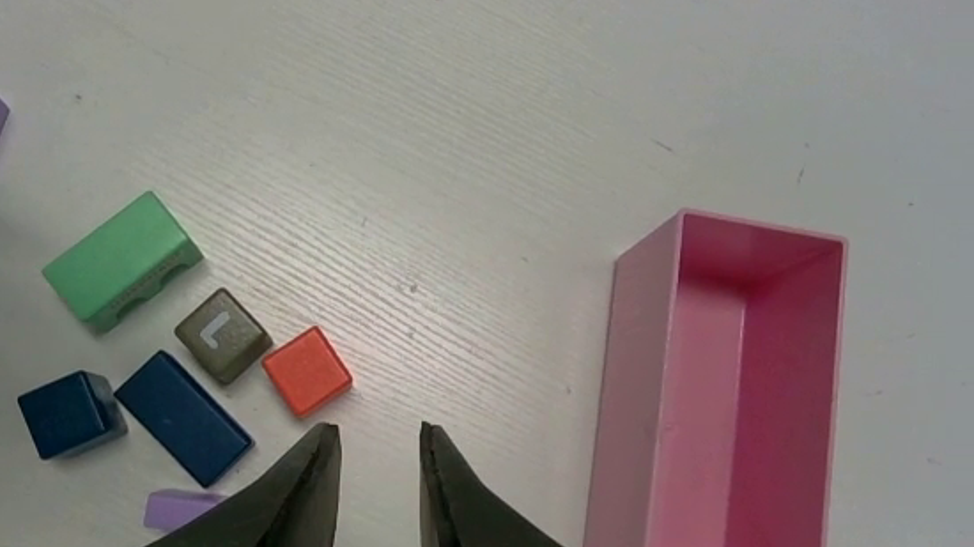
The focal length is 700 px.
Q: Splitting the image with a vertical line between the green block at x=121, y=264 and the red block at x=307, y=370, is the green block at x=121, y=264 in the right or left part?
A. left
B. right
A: A
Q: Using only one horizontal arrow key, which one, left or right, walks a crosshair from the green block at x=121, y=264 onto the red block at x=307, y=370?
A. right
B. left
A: A
